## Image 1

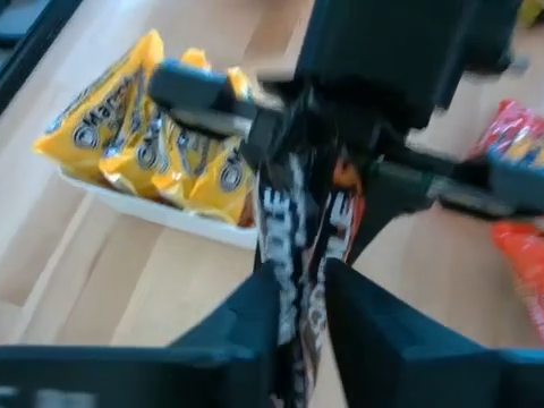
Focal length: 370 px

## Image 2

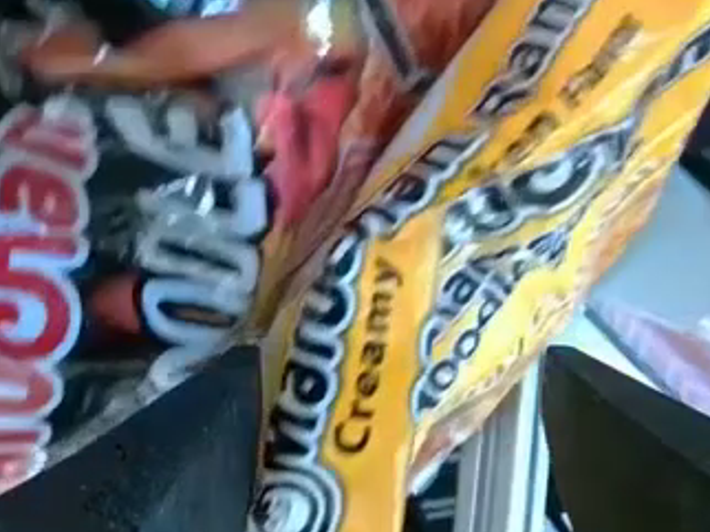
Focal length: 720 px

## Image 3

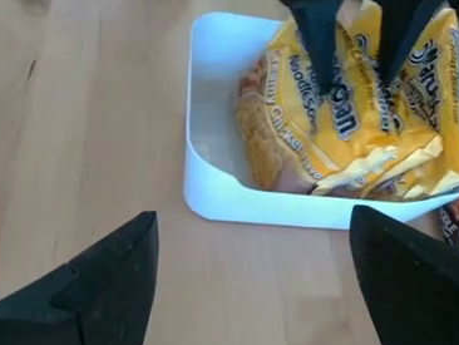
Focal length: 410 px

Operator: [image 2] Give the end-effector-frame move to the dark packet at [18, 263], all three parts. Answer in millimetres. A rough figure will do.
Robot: left by 52; up by 21; back by 8
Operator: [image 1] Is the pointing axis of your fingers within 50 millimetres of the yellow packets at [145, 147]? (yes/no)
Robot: no
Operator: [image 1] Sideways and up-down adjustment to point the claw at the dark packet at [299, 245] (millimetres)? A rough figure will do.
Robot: left by 0; up by 9
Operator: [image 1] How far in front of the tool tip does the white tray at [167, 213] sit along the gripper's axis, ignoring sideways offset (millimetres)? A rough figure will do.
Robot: 195
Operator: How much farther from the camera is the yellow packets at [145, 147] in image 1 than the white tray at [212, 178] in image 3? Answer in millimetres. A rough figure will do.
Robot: 44
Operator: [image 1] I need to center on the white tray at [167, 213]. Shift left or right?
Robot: left
